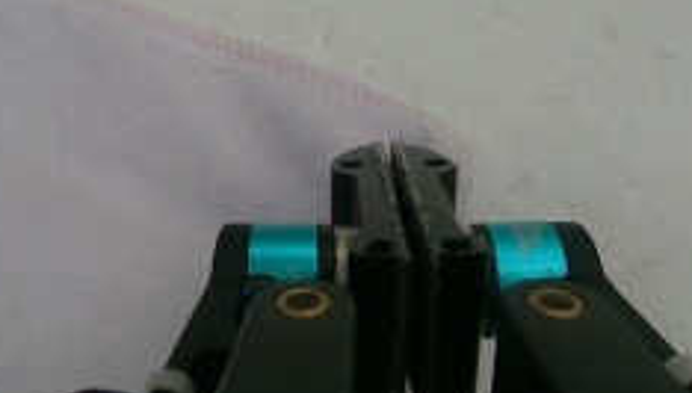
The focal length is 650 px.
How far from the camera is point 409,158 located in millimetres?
105

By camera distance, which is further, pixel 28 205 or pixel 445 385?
pixel 28 205

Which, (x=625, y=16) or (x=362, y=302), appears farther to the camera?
(x=625, y=16)

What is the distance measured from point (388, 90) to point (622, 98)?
0.157ft

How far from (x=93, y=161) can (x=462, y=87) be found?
0.259ft

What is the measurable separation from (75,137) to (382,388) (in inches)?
3.49

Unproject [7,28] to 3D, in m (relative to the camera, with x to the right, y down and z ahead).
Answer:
(-0.080, -0.040, 0.147)

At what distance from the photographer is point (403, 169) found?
0.330 feet

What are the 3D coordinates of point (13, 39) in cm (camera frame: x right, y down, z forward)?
(-7.7, -3.7, 14.5)

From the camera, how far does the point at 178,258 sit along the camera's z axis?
122mm

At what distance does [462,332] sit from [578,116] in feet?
0.225

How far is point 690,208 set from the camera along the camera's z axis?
124mm

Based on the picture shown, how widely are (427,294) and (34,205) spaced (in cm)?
8.8

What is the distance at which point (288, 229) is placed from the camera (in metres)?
0.088

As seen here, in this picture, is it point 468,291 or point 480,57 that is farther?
point 480,57

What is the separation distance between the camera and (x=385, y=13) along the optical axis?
0.143m

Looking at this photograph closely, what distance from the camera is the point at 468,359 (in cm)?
8.2

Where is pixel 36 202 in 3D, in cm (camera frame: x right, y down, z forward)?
(-6.3, 0.1, 12.9)

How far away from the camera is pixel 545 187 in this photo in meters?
0.126

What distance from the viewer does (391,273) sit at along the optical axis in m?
0.080
